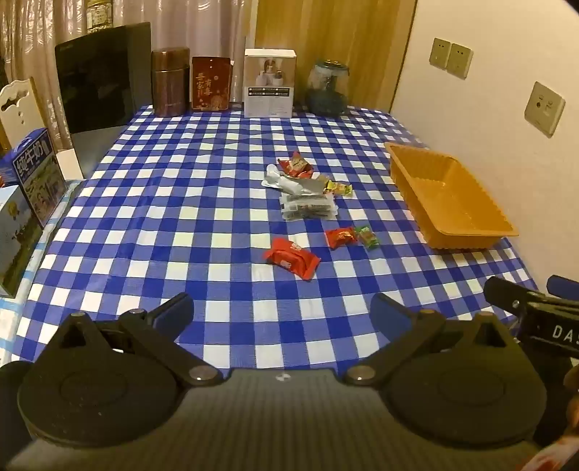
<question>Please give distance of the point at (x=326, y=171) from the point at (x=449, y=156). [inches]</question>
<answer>12.1 inches</answer>
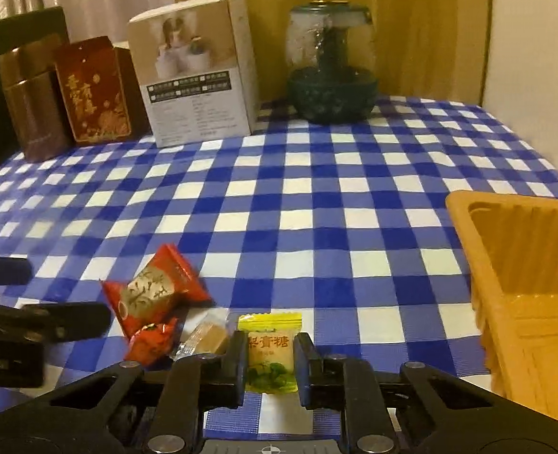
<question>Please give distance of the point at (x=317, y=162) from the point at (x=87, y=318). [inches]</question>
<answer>11.2 inches</answer>
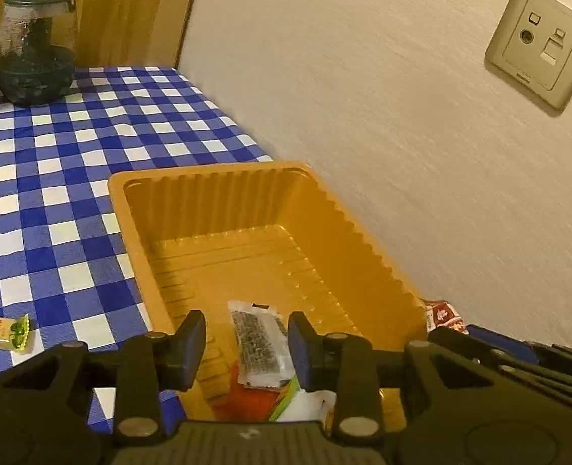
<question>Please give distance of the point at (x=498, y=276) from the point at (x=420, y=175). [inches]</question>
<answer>4.9 inches</answer>
